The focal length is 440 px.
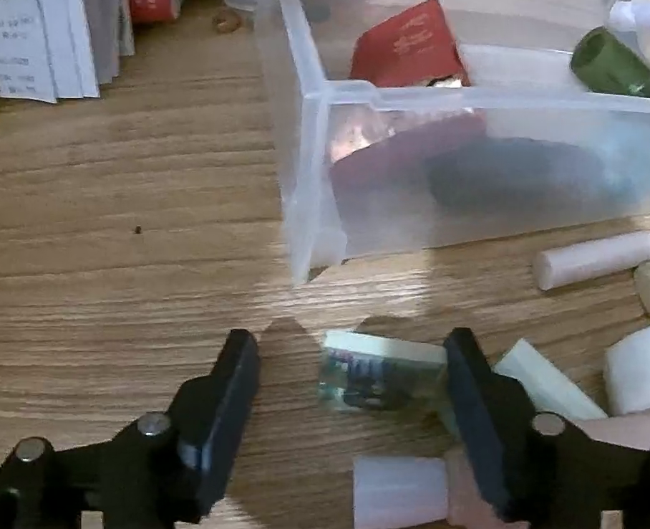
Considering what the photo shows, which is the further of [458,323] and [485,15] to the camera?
[485,15]

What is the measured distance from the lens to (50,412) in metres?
0.12

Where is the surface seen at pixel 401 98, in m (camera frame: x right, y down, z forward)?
(0.016, -0.036, 0.090)

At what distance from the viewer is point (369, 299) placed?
0.15 metres

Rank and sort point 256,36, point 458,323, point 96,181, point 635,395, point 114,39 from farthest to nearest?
point 256,36, point 114,39, point 96,181, point 458,323, point 635,395

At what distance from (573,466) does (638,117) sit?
0.372ft

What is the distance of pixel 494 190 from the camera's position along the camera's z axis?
13.5 cm

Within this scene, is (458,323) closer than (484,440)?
No

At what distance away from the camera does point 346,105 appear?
0.09 m

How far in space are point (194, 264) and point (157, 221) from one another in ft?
0.08

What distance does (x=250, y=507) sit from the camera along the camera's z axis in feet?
0.36

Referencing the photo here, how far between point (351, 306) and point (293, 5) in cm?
9.7

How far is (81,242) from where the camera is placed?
15.2 cm

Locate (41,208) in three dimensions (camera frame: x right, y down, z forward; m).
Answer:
(-0.121, -0.021, 0.158)

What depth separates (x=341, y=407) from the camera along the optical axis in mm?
126

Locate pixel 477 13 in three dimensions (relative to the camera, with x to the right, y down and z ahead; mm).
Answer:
(96, -158, 234)

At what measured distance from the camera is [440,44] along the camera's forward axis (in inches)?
7.04

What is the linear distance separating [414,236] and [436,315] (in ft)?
0.10

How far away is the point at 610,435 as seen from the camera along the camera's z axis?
10.2cm

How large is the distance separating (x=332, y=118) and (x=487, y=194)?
0.07 metres

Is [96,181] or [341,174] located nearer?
[341,174]

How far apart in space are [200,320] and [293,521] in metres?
0.07

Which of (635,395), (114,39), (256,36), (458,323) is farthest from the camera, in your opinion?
(256,36)
